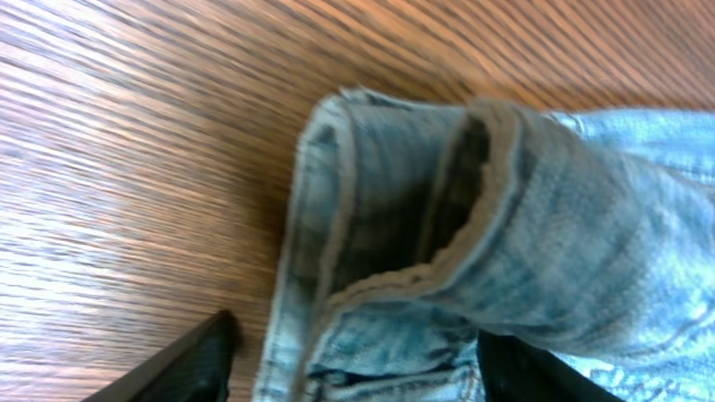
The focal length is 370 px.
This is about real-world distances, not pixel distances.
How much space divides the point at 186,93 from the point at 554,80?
0.100 meters

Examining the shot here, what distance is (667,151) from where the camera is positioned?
0.124 m

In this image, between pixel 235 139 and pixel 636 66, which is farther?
pixel 636 66

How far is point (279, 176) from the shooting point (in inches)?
3.62

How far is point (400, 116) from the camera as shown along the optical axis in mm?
88

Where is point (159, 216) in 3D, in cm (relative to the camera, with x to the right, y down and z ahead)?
(-4.7, 0.4, 8.6)

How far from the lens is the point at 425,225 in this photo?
0.092 m

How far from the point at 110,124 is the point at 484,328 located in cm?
9.6

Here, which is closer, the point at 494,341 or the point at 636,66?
the point at 494,341

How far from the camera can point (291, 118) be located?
0.088 m

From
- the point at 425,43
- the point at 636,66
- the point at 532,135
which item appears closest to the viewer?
the point at 532,135

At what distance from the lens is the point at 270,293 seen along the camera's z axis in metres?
0.102

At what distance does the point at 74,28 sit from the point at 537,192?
0.095m

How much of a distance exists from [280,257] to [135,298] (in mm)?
37

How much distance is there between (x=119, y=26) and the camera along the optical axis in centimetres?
7.3

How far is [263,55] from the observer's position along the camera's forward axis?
82 mm

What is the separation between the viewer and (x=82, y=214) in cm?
8.1

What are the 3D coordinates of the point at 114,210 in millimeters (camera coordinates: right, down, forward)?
(-55, 2, 83)

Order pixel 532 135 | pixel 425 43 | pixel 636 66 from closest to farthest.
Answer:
1. pixel 532 135
2. pixel 425 43
3. pixel 636 66

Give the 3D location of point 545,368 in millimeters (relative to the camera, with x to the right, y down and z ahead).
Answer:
(33, 30, 65)

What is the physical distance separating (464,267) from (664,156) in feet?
0.337

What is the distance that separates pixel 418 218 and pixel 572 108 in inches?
2.56
